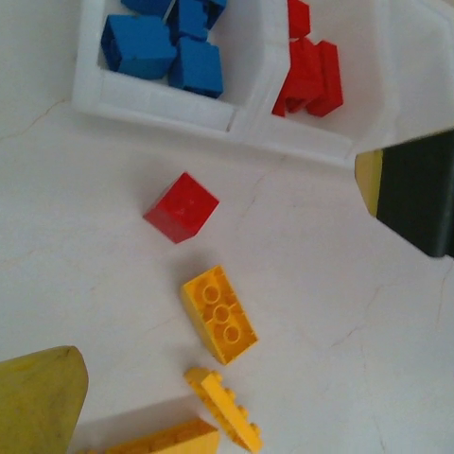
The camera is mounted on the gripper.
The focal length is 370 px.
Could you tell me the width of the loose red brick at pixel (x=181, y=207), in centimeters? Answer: ~3.2 cm
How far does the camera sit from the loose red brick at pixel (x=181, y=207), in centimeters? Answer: ~24.1 cm
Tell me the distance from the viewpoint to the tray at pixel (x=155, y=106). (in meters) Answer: ~0.246 m
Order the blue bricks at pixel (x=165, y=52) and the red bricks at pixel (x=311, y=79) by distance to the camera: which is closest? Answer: The blue bricks
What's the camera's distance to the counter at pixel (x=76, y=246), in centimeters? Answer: ~23.8 cm
